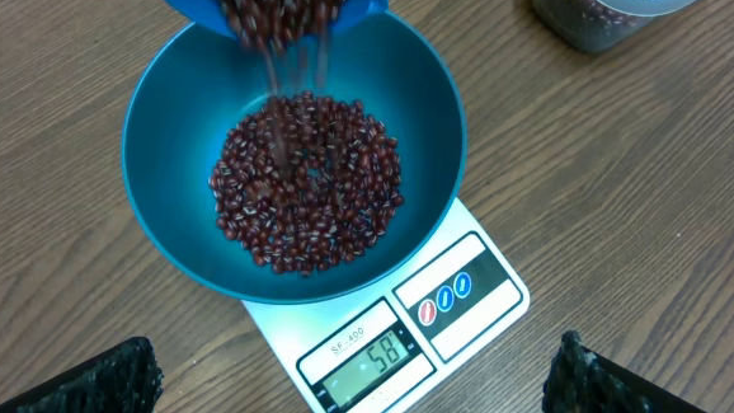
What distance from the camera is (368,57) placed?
0.25m

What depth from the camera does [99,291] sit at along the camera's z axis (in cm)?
27.4

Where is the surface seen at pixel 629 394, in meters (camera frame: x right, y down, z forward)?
(0.045, 0.032, 0.070)

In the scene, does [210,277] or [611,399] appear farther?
[210,277]

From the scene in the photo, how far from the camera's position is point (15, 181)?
0.30m

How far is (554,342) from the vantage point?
10.71 inches

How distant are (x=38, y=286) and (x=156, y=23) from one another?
224mm

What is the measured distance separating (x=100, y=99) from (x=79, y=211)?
9.2 cm

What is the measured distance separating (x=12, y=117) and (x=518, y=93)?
0.40 meters

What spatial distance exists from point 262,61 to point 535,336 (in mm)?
249

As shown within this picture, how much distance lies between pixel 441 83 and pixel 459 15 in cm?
17.1

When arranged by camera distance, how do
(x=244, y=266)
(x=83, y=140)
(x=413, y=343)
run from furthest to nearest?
(x=83, y=140) → (x=413, y=343) → (x=244, y=266)

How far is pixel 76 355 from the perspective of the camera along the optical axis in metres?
0.26

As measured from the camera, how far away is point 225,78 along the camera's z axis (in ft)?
0.81

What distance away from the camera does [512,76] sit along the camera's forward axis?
33.3 cm

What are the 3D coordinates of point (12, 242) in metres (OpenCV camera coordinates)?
(-0.251, 0.025, 0.284)

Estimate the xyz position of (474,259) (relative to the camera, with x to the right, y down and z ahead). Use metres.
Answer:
(0.069, 0.035, 0.267)

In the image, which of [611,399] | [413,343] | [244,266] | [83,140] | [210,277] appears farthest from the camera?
[83,140]

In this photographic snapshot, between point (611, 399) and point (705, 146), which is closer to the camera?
point (611, 399)

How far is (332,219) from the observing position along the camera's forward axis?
0.800ft

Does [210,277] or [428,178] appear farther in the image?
[428,178]

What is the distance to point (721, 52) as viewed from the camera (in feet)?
1.13

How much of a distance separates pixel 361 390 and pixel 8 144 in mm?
319
